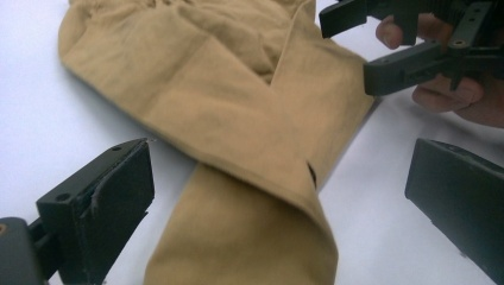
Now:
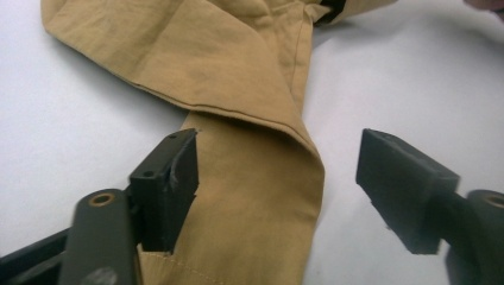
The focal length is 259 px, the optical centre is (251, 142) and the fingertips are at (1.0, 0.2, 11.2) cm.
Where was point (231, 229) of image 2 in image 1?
out of view
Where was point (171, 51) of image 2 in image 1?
[185, 91]
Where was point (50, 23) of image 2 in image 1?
[67, 55]
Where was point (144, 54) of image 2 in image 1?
[157, 92]
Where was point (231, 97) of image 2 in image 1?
[243, 153]
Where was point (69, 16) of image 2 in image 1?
[87, 49]
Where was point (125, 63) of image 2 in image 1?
[136, 100]
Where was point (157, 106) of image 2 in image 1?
[167, 152]
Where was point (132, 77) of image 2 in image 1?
[141, 116]
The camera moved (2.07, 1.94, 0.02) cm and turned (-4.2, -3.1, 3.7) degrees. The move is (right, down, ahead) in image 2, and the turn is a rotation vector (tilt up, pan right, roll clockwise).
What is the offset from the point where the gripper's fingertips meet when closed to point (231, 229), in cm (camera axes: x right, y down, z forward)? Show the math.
Match in image 1: out of view, so can't triangulate
Depth ≈ 10.5 cm
Right of the camera = (x - centre x) × depth / focal length = (231 - 251) × 10.5 / 259 = -0.8 cm
Down from the camera = (y - centre y) × depth / focal length = (229 - 142) × 10.5 / 259 = 3.5 cm
Offset = (right, down, depth) - fingertips = (-0.8, 3.5, 10.5) - (1.0, 0.2, 11.2) = (-1.8, 3.3, -0.7) cm
Between the fingers? no
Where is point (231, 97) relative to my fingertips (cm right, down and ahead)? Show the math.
Match in image 1: (243, 153)
Lens distortion: small
Corrected for the turn = (243, 153) rotated by (4.2, 3.1, -3.7) degrees = (257, 134)
Disparity in y = 134 - 97 = 37 px
Pixels from centre = 134 - 142 = -8 px
Depth = (focal length × move down - pixels from centre × move ahead) / disparity = (259 × 1.94 - (-8) × 0.02) / 37 = (502.46 - (-0.16)) / 37 = 502.62 / 37 = 13.6 cm
Right of the camera = (x - centre x) × depth / focal length = (231 - 251) × 13.6 / 259 = -1.1 cm
Down from the camera = (y - centre y) × depth / focal length = (97 - 142) × 13.6 / 259 = -2.4 cm
Offset = (right, down, depth) - fingertips = (-1.1, -2.4, 13.6) - (1.0, 0.2, 11.2) = (-2.1, -2.6, 2.4) cm
Between the fingers? no
